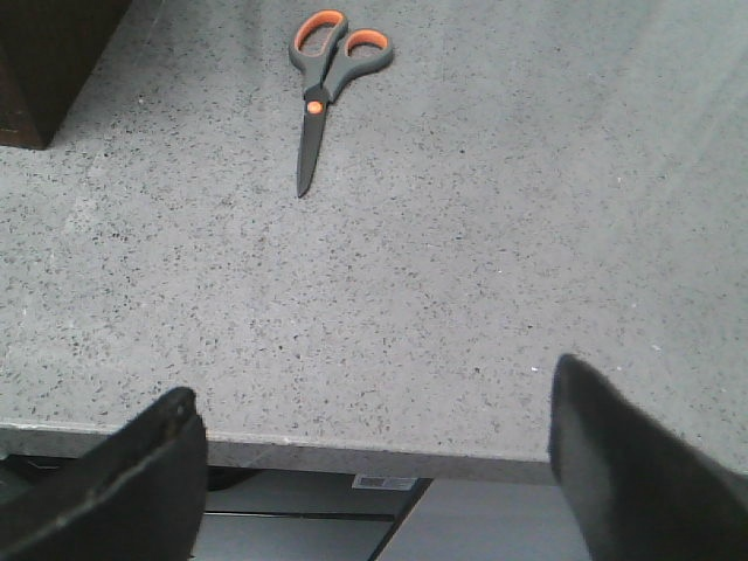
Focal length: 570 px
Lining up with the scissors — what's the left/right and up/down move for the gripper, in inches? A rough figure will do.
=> left: 1 inch; up: 2 inches
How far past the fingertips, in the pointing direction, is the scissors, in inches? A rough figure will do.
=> 14 inches
